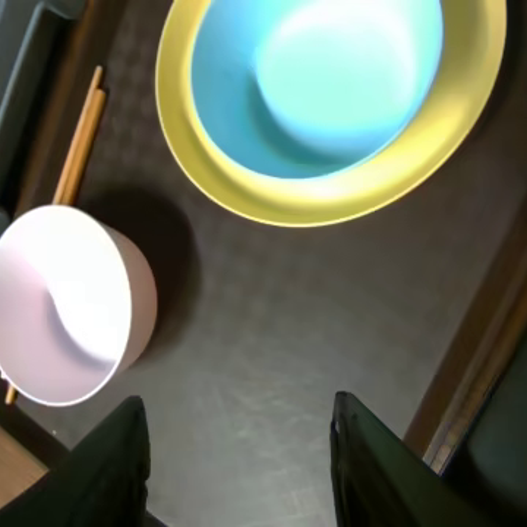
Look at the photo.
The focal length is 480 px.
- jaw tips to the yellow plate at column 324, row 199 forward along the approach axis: 17.1 centimetres
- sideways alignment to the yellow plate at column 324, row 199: right 4.9 centimetres
